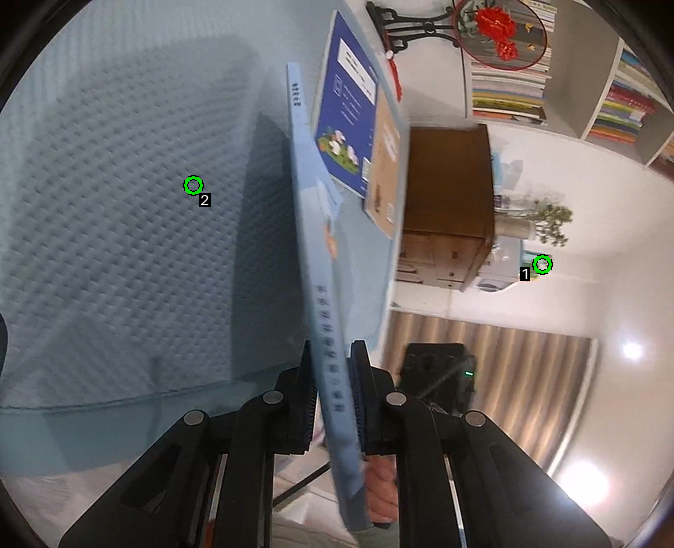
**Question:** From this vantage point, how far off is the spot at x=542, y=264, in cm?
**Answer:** approximately 109.2 centimeters

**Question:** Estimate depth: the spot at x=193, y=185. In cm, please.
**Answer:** approximately 11.0 centimeters

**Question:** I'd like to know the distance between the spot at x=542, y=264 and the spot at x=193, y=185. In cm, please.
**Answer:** approximately 156.6 centimeters

